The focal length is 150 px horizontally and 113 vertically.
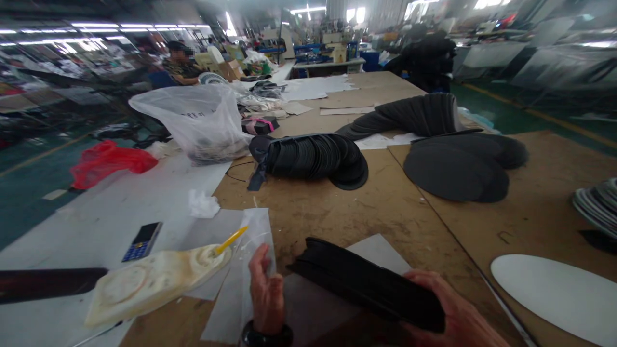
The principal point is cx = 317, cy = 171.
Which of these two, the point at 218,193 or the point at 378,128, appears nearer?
the point at 218,193

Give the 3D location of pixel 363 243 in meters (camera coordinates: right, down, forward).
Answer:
(0.120, 0.250, 0.394)

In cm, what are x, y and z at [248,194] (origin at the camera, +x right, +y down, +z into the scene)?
(-25.2, 11.0, 54.9)

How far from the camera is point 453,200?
45.2 centimetres

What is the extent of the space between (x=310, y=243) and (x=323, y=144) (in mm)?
387

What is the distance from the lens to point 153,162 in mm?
740

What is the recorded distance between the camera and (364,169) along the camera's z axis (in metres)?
0.546

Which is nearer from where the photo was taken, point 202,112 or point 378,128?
point 202,112

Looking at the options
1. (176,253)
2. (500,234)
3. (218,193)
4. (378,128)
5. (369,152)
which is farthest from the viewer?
(378,128)

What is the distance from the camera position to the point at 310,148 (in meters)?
0.510

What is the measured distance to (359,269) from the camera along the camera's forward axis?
0.251 metres

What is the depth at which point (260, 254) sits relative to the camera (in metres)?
0.276

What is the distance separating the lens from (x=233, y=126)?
0.596 m

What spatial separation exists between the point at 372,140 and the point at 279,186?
0.524 metres

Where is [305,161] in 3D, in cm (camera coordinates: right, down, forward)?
(-3.9, -4.1, 48.1)

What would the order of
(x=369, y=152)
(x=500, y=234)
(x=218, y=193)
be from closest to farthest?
(x=500, y=234)
(x=218, y=193)
(x=369, y=152)

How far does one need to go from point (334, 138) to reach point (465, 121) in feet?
2.576

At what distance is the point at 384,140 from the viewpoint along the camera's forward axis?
2.366ft

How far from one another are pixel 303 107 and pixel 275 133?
16.34 inches

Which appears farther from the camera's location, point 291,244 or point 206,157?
point 206,157

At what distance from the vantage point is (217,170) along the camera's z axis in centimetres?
69.2

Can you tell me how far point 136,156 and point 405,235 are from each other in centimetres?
117.6

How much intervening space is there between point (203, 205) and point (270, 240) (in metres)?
0.247
